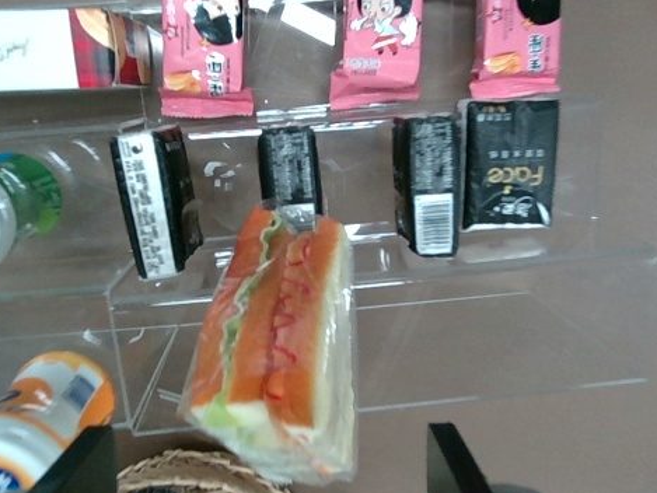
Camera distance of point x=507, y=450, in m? 0.485 metres.
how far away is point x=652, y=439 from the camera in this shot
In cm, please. 49.8 centimetres.
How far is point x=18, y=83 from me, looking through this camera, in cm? 27.4 centimetres.
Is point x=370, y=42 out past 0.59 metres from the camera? No.
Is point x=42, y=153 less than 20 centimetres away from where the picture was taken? No.
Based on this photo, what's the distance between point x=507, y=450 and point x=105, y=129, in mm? 426 millimetres.
